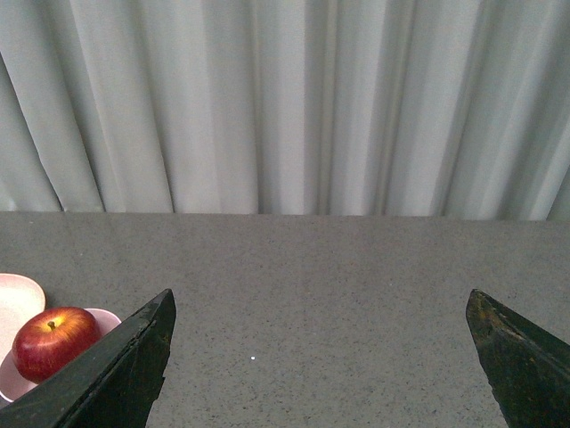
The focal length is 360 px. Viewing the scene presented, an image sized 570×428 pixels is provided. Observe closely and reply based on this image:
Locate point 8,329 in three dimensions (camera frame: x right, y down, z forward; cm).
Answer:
(-36.2, 14.5, 45.9)

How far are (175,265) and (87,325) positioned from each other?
0.713 feet

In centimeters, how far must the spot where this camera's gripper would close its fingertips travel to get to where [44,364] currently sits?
35.9

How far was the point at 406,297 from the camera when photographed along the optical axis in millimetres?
513

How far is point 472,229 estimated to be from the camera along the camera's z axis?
67.6 cm

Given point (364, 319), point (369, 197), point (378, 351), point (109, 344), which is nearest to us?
point (109, 344)

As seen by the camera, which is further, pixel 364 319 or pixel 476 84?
pixel 476 84

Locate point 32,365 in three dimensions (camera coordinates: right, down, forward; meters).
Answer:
(-0.244, 0.142, 0.340)

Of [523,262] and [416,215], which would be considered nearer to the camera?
[523,262]

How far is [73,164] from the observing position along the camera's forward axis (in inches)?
26.34

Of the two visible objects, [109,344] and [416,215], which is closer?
[109,344]

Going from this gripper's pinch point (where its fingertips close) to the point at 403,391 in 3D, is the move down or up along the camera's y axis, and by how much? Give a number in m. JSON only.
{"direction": "down", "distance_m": 0.167}

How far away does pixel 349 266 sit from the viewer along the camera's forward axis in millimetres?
578

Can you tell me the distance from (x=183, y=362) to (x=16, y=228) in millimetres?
503

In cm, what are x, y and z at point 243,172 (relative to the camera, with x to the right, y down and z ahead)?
(-8.1, -8.8, 68.6)

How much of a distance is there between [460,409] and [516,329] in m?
0.36

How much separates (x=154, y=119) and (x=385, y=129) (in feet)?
1.40

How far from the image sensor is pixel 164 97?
0.62m

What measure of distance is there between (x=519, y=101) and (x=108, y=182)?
774 mm

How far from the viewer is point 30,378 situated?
0.34m

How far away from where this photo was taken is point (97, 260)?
59.5 cm

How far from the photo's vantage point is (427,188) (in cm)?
70.3

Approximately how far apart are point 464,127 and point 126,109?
2.023 ft

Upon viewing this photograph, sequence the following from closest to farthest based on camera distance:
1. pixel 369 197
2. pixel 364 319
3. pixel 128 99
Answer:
pixel 364 319, pixel 128 99, pixel 369 197

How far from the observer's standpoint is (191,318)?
1.579 ft

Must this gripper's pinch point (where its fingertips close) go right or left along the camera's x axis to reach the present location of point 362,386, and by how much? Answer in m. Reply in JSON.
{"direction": "right", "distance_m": 0.078}

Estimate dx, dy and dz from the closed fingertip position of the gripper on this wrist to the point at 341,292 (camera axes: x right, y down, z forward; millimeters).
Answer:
(75, 87, 422)
